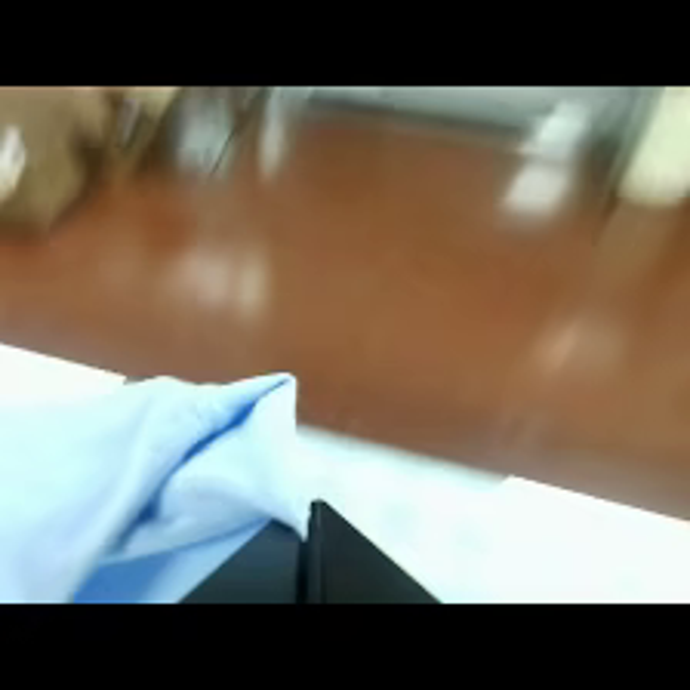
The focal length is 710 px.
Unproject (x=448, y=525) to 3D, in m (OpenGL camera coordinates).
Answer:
(0.152, -0.144, -0.722)

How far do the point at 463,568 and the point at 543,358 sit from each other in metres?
0.32

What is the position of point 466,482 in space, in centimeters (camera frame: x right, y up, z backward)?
(17.9, -10.5, -75.5)

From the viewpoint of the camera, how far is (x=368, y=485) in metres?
0.75

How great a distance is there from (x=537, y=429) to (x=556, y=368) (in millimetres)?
102

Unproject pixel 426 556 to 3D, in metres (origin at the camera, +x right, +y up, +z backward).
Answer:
(0.126, -0.170, -0.699)

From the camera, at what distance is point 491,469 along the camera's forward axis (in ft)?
2.56

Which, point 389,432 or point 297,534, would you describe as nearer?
point 297,534

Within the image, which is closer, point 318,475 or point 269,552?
point 269,552

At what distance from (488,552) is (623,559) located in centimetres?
13.4

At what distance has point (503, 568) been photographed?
2.274 ft

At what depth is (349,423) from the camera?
81.3 cm

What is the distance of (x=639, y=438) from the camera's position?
0.81 meters

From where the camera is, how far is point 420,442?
799mm

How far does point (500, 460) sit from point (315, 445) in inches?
8.11

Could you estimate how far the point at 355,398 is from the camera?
33.00 inches

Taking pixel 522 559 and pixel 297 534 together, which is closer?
pixel 297 534

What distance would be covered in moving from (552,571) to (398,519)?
0.16 metres

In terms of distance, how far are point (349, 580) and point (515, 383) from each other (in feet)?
2.49

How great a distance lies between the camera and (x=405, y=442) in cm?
80.0

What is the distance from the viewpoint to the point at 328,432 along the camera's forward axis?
804mm
